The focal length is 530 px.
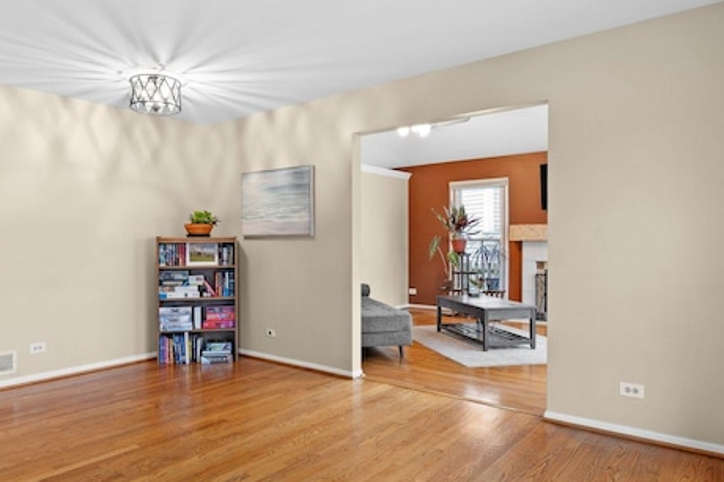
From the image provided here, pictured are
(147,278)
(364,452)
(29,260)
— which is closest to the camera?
(364,452)

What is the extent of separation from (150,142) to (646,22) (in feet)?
14.4

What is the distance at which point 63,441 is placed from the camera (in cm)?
311

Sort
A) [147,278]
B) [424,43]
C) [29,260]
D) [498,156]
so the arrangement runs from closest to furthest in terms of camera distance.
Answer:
1. [424,43]
2. [29,260]
3. [147,278]
4. [498,156]

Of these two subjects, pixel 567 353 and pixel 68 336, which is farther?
pixel 68 336

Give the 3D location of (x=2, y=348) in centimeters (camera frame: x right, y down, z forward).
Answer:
(-303, 91, 420)

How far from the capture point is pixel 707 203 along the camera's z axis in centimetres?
331

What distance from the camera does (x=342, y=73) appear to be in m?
4.29

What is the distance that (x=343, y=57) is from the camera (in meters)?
3.92

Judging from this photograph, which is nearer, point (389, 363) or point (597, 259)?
point (597, 259)

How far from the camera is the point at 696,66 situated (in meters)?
3.36

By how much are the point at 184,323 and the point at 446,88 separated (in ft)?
10.9

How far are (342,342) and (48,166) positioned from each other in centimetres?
310

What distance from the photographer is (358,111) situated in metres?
4.79

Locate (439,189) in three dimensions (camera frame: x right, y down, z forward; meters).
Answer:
(1.33, -0.89, 9.59)

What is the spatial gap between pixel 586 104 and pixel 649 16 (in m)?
0.58

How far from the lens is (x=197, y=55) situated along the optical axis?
370cm

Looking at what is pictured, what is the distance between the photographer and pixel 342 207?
4918 millimetres

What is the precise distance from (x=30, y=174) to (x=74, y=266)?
91 cm

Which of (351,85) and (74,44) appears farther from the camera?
(351,85)

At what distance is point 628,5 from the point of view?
129 inches

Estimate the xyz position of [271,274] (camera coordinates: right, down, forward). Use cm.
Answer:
(-94, 35, 542)

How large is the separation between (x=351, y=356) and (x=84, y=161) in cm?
310
